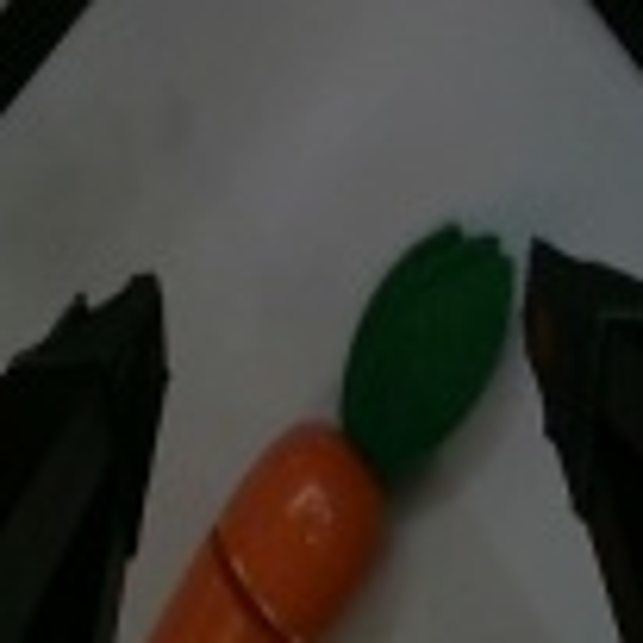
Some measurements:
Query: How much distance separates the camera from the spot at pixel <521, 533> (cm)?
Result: 26.7 cm
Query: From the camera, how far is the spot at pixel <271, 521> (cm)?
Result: 25.8 cm
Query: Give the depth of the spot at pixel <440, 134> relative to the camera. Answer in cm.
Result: 27.8 cm
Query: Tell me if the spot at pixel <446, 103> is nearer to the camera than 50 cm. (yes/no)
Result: Yes
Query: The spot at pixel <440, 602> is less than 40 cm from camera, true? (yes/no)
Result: Yes
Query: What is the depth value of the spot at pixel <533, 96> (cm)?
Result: 27.2 cm
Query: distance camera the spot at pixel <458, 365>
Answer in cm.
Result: 25.9 cm
